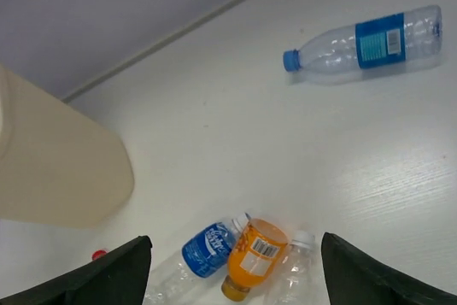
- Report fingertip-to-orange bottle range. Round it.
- 30 cm
